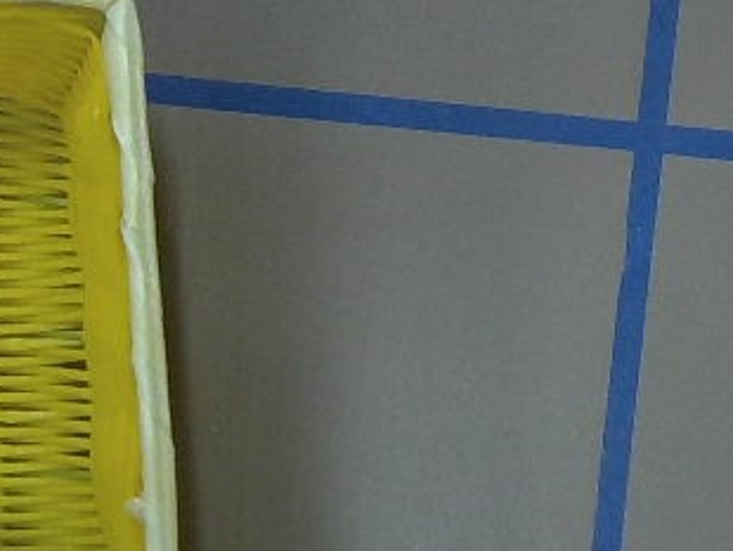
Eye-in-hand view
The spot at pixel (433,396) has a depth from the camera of 37.5 centimeters.
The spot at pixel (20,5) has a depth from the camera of 29.6 centimeters.
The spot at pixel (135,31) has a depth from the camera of 29.2 centimeters.
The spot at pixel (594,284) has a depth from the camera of 37.0 centimeters.
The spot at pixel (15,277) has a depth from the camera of 36.6 centimeters.
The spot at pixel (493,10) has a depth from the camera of 36.4 centimeters.
